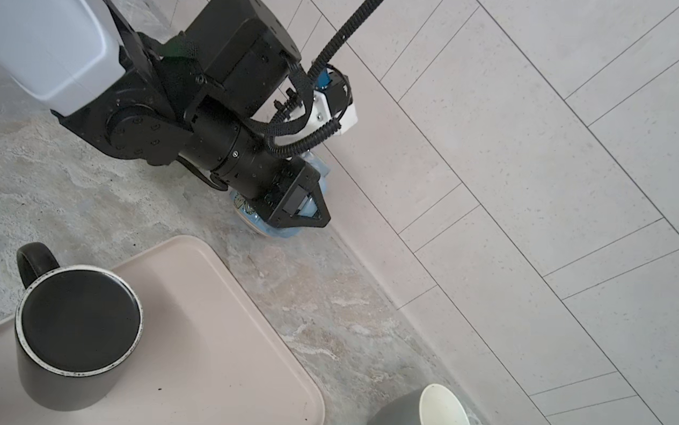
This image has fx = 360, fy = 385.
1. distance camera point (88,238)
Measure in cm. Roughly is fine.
approx. 35 cm
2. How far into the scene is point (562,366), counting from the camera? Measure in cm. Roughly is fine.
approx. 54 cm
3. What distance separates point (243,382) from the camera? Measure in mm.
approx. 367 mm
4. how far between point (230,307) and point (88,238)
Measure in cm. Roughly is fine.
approx. 17 cm
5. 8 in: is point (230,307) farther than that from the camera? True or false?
true
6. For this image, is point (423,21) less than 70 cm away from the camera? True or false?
true
